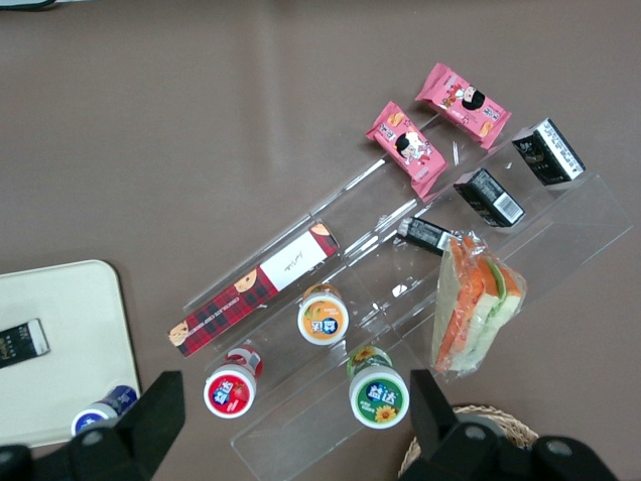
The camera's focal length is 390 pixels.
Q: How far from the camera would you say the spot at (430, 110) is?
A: approx. 57.1 cm
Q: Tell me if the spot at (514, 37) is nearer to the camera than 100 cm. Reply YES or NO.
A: YES
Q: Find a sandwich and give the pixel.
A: (472, 312)
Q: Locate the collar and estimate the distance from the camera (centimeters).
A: not visible
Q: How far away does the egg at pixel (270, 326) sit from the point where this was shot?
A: egg not found
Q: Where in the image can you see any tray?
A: (58, 312)
